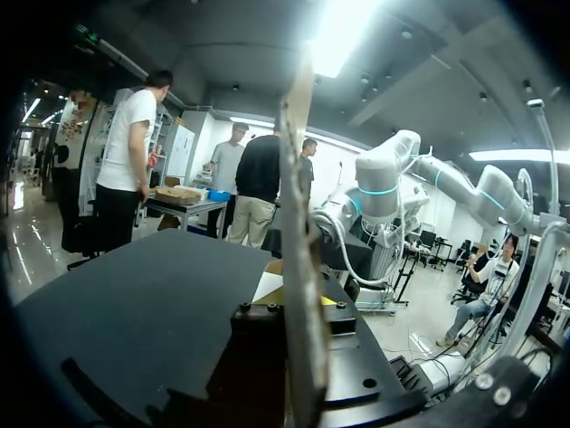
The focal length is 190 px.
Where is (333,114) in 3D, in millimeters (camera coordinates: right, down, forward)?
(1143, -2417, 4057)

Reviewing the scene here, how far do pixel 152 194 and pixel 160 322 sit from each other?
4.726 feet

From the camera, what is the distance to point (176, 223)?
1.859 m

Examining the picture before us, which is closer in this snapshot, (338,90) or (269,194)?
(269,194)

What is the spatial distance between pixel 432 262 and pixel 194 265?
17.487 ft

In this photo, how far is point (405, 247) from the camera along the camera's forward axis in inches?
68.20

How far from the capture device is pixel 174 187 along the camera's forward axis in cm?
157.9

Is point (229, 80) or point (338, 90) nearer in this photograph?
point (338, 90)

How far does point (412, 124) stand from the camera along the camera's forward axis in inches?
127.96

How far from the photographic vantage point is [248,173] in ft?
4.913

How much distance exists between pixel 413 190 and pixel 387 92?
2027 mm

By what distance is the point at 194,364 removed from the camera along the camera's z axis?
0.182 m

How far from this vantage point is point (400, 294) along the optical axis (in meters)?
1.803

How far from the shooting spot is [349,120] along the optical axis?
385.6 centimetres

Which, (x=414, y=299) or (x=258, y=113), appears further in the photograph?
(x=258, y=113)

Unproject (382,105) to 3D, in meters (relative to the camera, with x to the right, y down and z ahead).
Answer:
(1.697, -1.953, 2.664)

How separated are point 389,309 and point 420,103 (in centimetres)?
343.9
